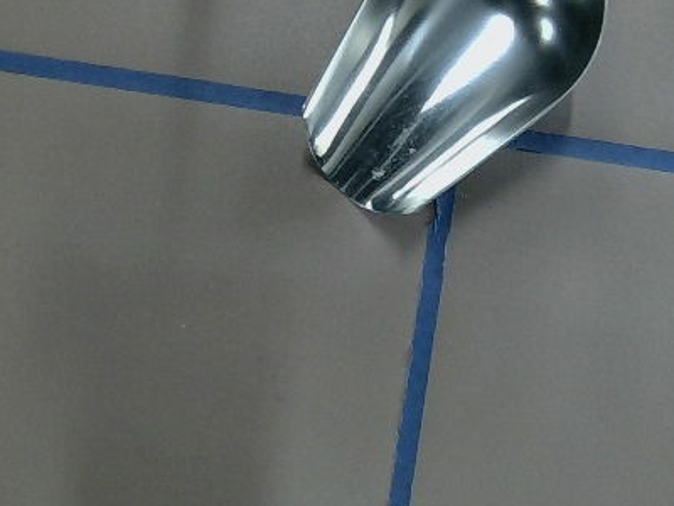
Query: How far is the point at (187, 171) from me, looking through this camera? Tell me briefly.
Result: Looking through the camera, the point at (187, 171) is about 0.373 meters away.
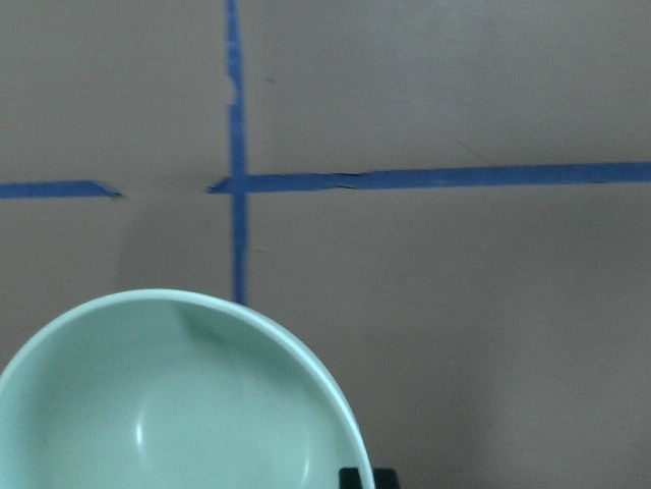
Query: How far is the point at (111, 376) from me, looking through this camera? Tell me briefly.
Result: Looking through the camera, the point at (111, 376) is about 0.187 meters away.
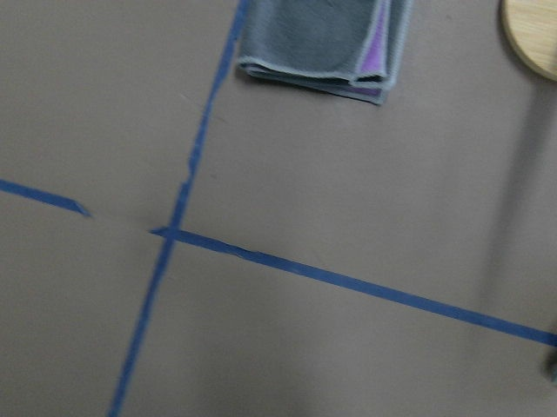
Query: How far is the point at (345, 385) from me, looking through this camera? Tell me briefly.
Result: Looking through the camera, the point at (345, 385) is about 0.345 meters away.
